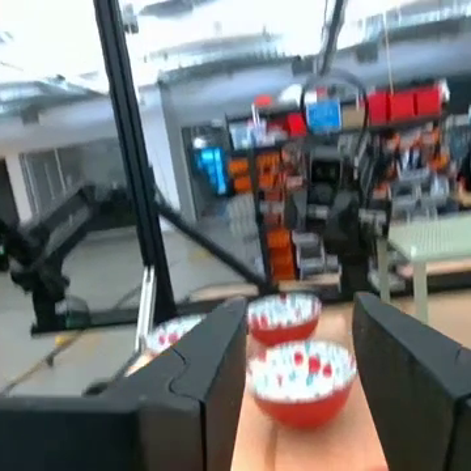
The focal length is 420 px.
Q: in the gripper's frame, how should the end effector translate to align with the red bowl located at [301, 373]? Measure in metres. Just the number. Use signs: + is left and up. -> [-0.042, -0.259]
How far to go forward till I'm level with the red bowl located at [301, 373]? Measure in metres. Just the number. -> 0.302
